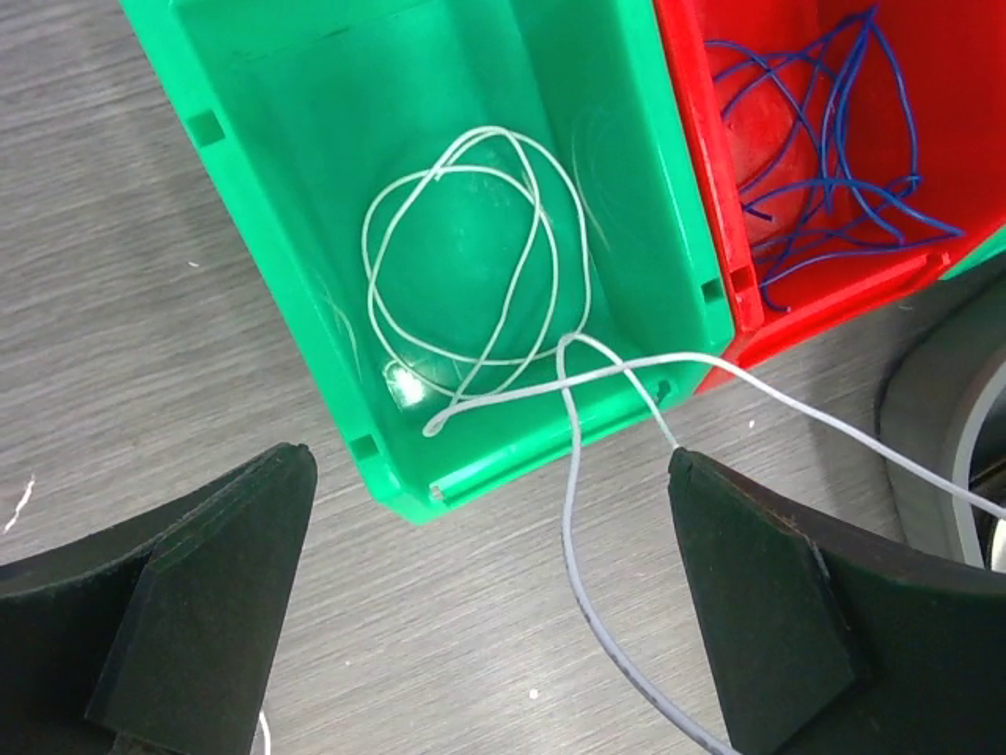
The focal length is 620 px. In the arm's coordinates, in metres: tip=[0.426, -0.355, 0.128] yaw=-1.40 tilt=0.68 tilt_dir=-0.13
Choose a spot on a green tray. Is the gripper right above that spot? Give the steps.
Green tray: pixel (308, 103)
Spot straight below the gripper: (431, 366)
Offset right in the image ≈ -0.041 m
Offset up in the image ≈ 0.096 m
Image right, in the arm's axes = (cos(yaw), sin(yaw)) = (cos(-1.40), sin(-1.40)) = (0.170, -0.985)
Image up, in the arm's axes = (-sin(yaw), cos(yaw)) = (0.985, 0.170)
Move = offset right · image right + offset up · image up = -0.041 · (0.170, -0.985) + 0.096 · (0.985, 0.170) = (0.088, 0.057) m
Goal = tip + move = (0.426, -0.355) + (0.088, 0.057) = (0.514, -0.298) m
Distance to move = √(0.088² + 0.057²) = 0.105 m
Lined up (within 0.02 m)? 0.105 ≥ 0.02, so no
